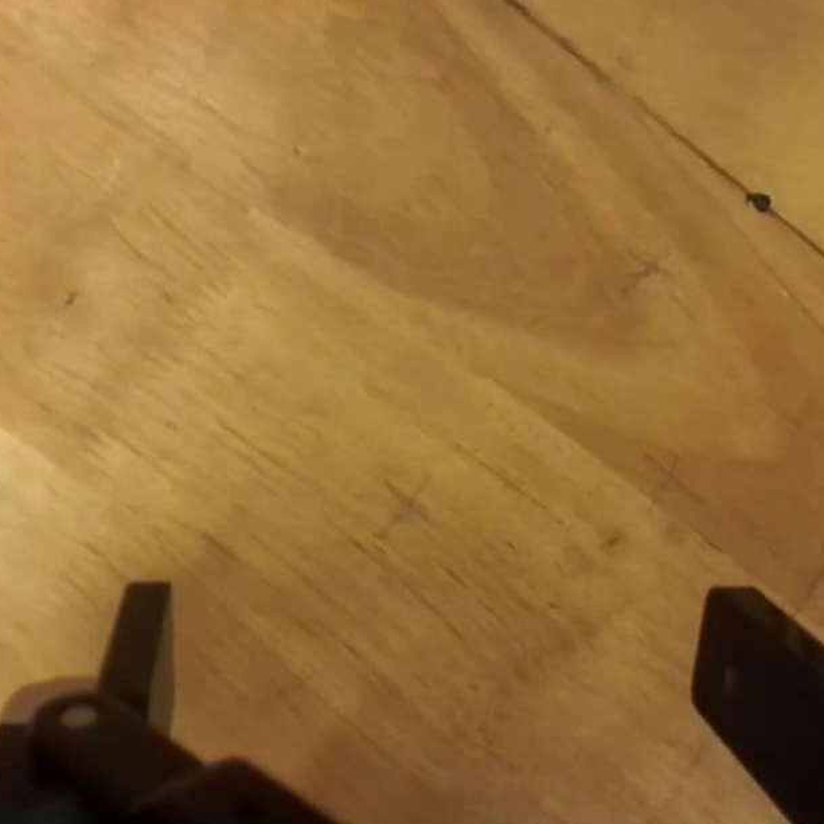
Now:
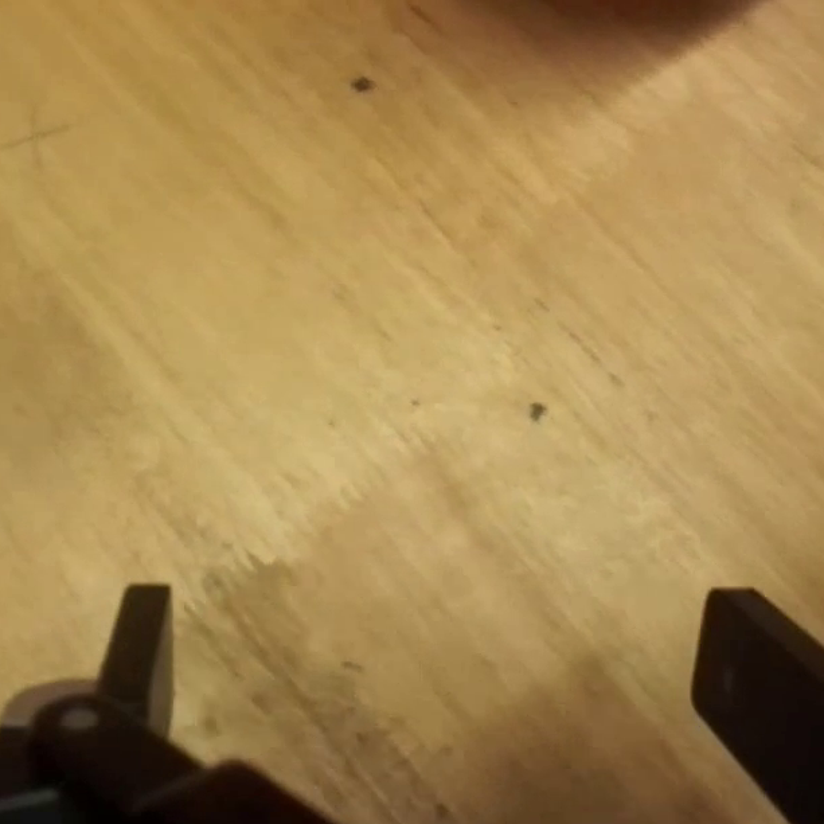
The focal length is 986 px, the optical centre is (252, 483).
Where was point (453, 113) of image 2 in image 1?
out of view
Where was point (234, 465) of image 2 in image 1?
out of view
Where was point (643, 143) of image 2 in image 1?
out of view
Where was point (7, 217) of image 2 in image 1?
out of view
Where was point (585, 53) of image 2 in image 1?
out of view
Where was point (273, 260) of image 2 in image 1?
out of view
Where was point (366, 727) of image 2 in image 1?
out of view
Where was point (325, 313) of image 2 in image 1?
out of view
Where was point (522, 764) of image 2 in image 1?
out of view
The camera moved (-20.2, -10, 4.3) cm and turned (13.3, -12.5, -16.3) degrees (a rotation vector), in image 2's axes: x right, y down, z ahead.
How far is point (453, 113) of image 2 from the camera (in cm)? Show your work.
In image 1: out of view, so can't triangulate
Depth by eye ≈ 24.2 cm
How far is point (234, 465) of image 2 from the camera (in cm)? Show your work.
In image 1: out of view, so can't triangulate
Depth by eye ≈ 23.0 cm
